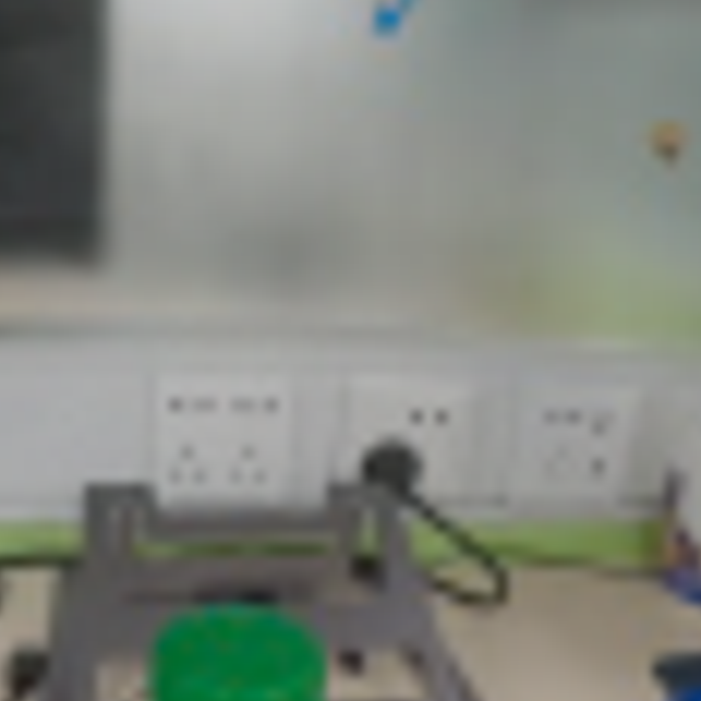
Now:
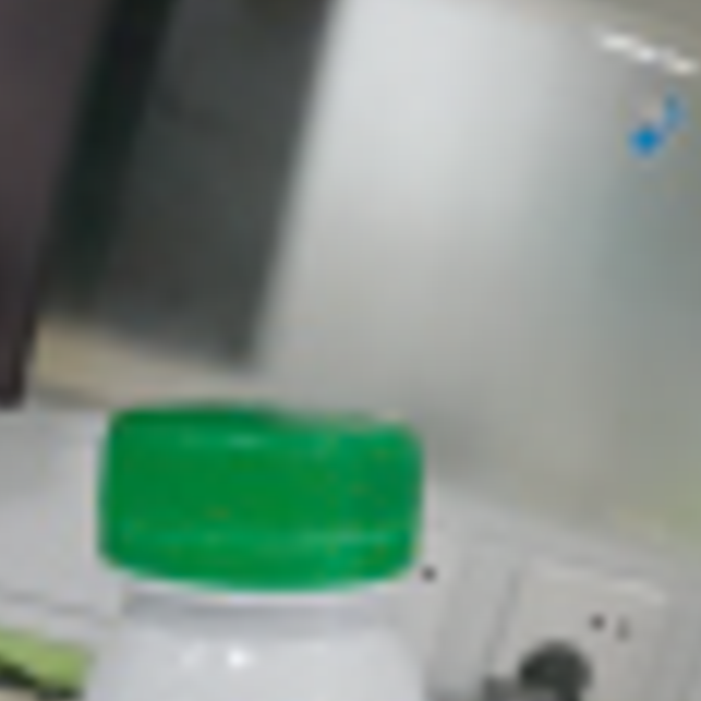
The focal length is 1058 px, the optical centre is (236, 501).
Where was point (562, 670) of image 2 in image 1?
[394, 465]
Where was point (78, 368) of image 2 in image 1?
out of view
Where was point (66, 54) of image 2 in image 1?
out of view
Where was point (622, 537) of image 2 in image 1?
[428, 344]
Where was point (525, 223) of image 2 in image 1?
[295, 109]
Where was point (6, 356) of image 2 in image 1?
out of view
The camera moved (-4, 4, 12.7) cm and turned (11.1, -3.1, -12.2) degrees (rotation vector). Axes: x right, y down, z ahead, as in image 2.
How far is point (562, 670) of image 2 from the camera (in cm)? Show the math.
In image 1: (394, 465)
Lens distortion: too large to triangulate
Depth by eye ≈ 51.5 cm
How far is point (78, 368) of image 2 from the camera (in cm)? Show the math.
In image 1: out of view, so can't triangulate
Depth by eye ≈ 52.7 cm
